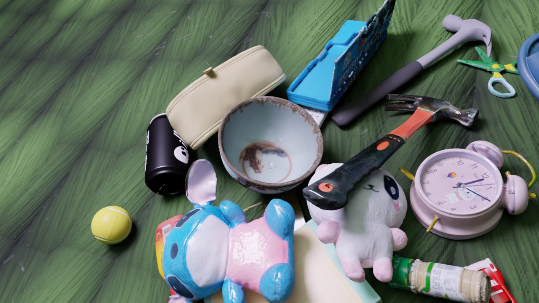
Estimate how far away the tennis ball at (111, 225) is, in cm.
66.6
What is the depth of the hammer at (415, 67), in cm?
67.3
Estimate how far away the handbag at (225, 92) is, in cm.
69.6
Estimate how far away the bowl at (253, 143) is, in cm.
60.8
